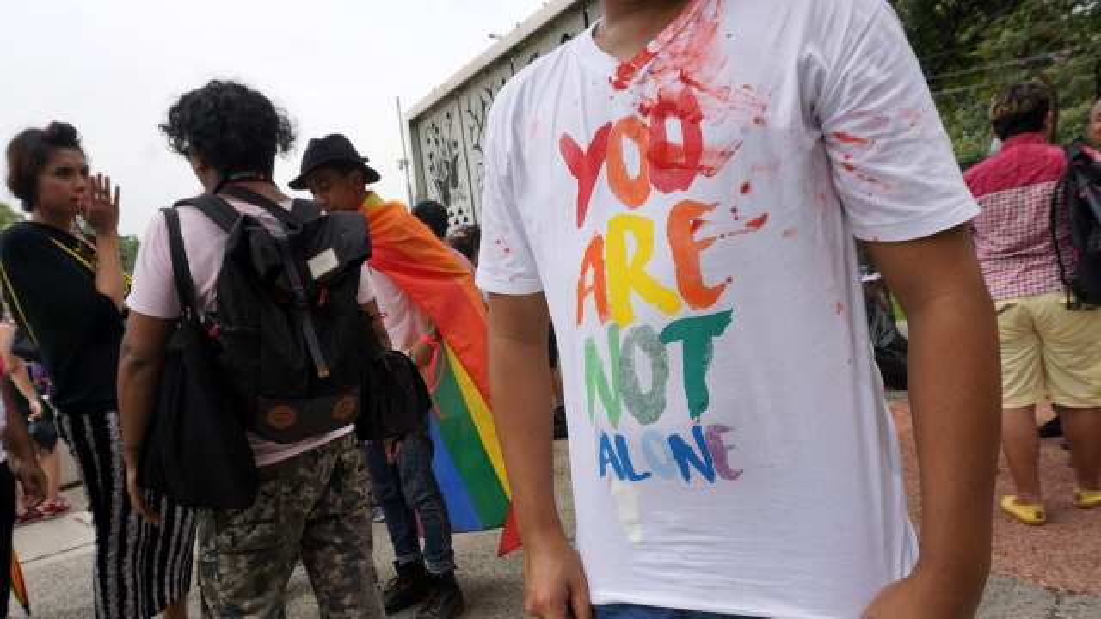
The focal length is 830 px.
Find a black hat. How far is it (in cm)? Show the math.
Position in the image: (329, 157)
Edges: (303, 159), (365, 157)
Size in the image = √((365 − 303)² + (159 − 157)²) = 62 px
Physical size ≈ 18.6 cm
Distance = focal length × physical size / size in the image = 830 × 18.6 / 62 = 249.0 cm
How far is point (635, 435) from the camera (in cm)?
94.9
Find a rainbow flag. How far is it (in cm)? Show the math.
Position in the image: (453, 365)
Edges: (401, 203), (504, 547)
Size in the image = √((504 − 401)² + (547 − 203)²) = 359 px
Physical size ≈ 112.2 cm
Distance = focal length × physical size / size in the image = 830 × 112.2 / 359 = 259.4 cm
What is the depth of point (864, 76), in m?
0.845
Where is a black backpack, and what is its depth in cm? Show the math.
Position in the image: (289, 315)
Edges: (272, 202), (303, 439)
Size in the image = √((303 − 272)² + (439 − 202)²) = 239 px
Physical size ≈ 44.5 cm
Distance = focal length × physical size / size in the image = 830 × 44.5 / 239 = 154.5 cm
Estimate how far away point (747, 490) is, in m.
0.905
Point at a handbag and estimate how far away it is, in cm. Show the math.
Position in the image: (196, 411)
Edges: (169, 208), (207, 504)
Size in the image = √((207 − 169)² + (504 − 208)²) = 298 px
Physical size ≈ 54.2 cm
Distance = focal length × physical size / size in the image = 830 × 54.2 / 298 = 151.0 cm
